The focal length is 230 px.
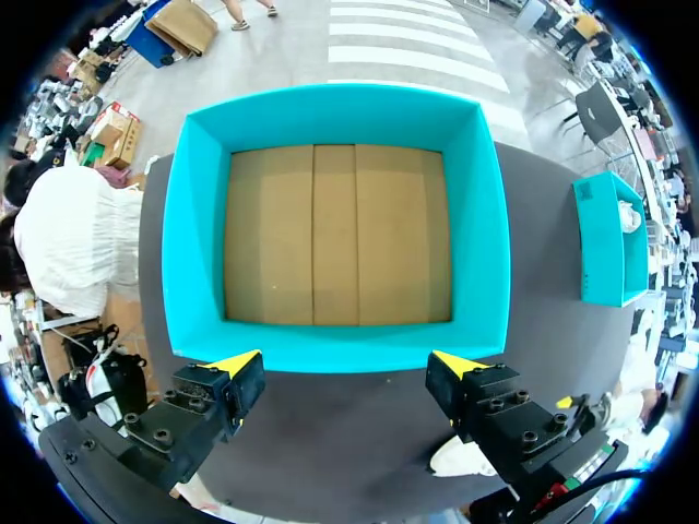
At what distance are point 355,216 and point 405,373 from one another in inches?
10.27

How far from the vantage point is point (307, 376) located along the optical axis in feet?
1.109

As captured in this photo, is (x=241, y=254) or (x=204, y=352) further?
(x=241, y=254)

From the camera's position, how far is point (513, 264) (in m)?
0.341

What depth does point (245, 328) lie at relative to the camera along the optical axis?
306 millimetres

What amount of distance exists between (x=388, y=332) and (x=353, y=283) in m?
0.086

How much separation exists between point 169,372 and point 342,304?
397 mm

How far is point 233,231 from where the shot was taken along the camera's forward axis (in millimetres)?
332

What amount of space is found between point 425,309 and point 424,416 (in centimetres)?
20.8

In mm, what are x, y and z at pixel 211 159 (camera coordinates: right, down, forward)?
(-202, -159, 273)

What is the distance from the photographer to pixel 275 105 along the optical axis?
0.223m

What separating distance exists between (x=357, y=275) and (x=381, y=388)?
7.49 inches

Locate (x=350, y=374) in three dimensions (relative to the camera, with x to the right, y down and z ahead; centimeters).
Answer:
(0.4, 17.0, 33.9)

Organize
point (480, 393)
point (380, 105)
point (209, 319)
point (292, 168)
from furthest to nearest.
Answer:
point (292, 168), point (209, 319), point (380, 105), point (480, 393)

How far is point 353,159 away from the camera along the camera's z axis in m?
0.330

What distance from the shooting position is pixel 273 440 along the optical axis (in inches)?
13.32

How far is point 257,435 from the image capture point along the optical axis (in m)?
0.338

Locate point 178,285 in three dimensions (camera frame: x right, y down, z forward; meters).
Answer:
(-0.198, 0.021, 0.218)

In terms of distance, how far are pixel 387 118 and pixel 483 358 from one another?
0.418 meters

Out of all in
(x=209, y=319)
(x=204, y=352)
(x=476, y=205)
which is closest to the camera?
(x=204, y=352)

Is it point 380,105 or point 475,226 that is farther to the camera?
point 475,226

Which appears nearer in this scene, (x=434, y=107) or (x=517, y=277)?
(x=434, y=107)

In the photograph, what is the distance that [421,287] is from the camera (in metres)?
0.335
